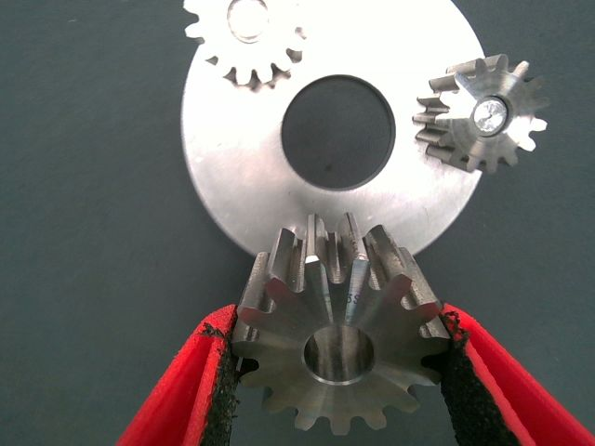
Work out how far the round silver plate at (x=231, y=177) is from the camera's viewpoint. No need to be exact. Write numbers in words. sixteen centimetres
farther from camera: the point at (x=355, y=150) or the larger gear at (x=373, y=308)? the point at (x=355, y=150)
Depth check: which is nearer the camera, the point at (x=99, y=376) or the point at (x=90, y=95)? the point at (x=90, y=95)
Check: the point at (x=494, y=369) nearer than 10 centimetres to camera? True or false? true
Please determine how far apart the point at (x=99, y=376) and the round silver plate at (x=231, y=177) are. No need to be exact. Write numbers in words. fourteen centimetres
